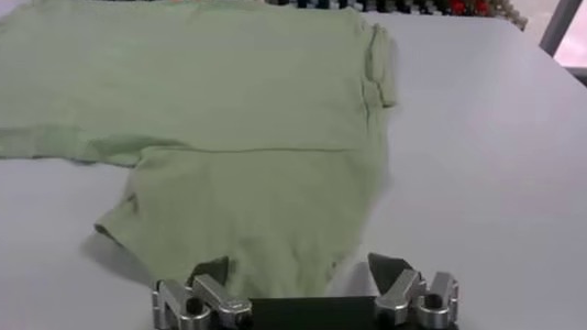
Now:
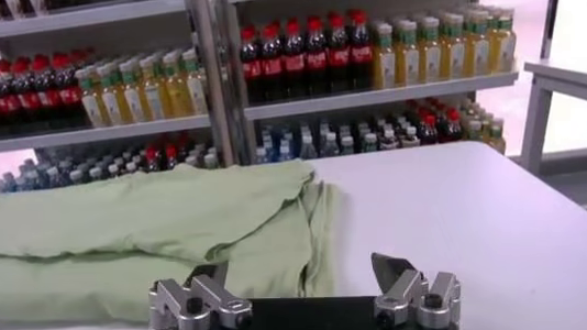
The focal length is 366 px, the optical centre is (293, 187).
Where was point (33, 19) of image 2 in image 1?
out of view
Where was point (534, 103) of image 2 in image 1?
[563, 5]
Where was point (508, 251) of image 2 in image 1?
[509, 94]
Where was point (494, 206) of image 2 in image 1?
[506, 67]
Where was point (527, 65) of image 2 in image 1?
out of view
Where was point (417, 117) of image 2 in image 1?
[445, 2]
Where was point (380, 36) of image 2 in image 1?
out of view
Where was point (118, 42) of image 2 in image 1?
out of view
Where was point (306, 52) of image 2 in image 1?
out of view
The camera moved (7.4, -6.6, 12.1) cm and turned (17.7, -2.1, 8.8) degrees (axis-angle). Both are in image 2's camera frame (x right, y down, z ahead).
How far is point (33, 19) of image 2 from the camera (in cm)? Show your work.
Match in image 1: out of view, so can't triangulate
Depth by eye ≈ 107.9 cm
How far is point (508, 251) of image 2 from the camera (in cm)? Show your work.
Match in image 1: (509, 94)
Lens distortion: small
Without the rotation = (509, 94) rotated by (-17.7, 2.1, -8.8) degrees = (510, 176)
Parallax in y = 176 − 251 = -75 px
Pixels from centre = 176 − 187 = -11 px
Depth = (focal length × move down − pixels from centre × move ahead) / parallax = (366 × (-6.6) − (-11) × 12.1) / (-75) = (-2415.6 − (-133.1)) / (-75) = -2282.5 / (-75) = 30.4 cm
